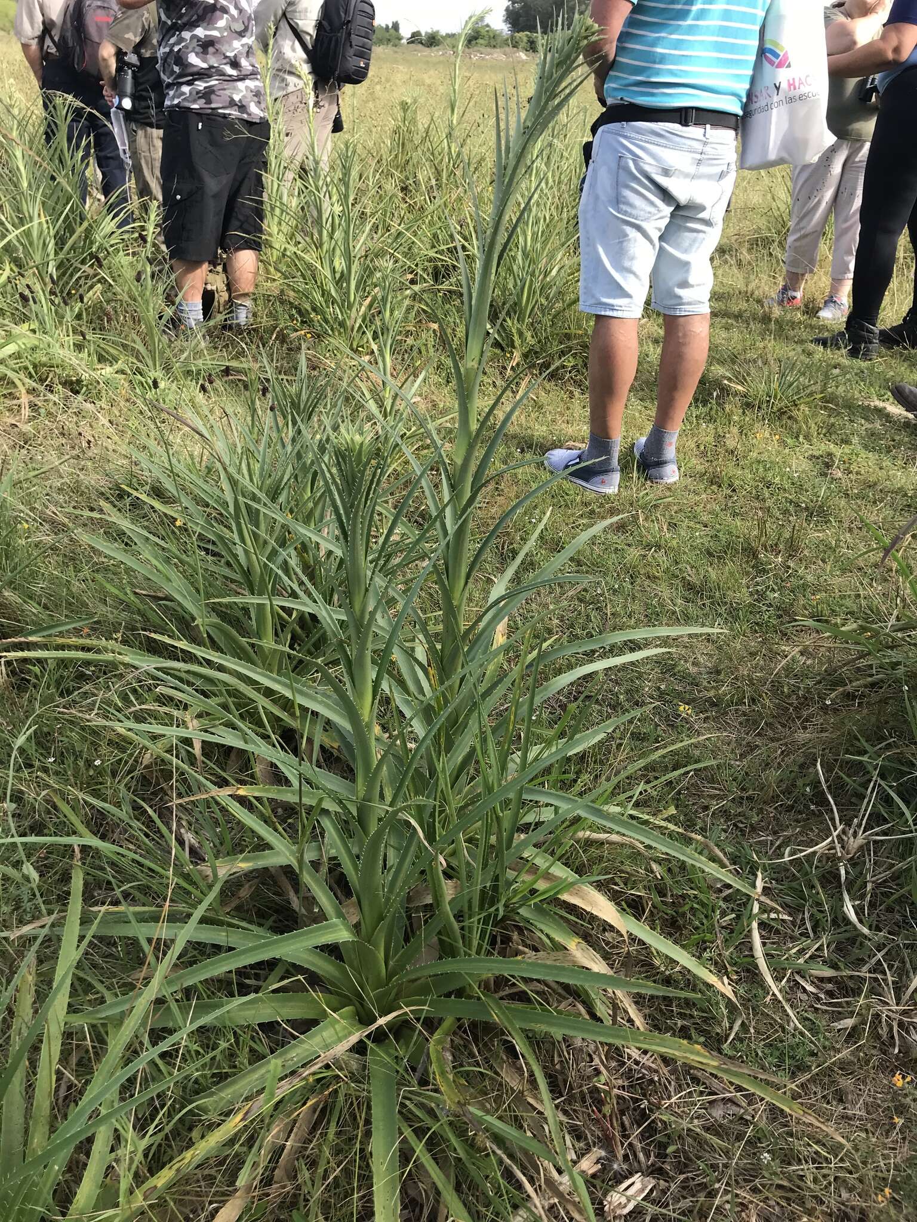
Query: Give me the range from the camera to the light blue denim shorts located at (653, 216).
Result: 3.391 m.
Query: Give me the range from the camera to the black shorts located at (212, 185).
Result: 4.020 m.
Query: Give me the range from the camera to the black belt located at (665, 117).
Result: 3.281 m.
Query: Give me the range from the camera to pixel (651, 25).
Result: 3.223 m.
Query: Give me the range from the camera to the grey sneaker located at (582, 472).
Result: 3.699 m.
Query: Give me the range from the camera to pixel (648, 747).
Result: 2.696 m.
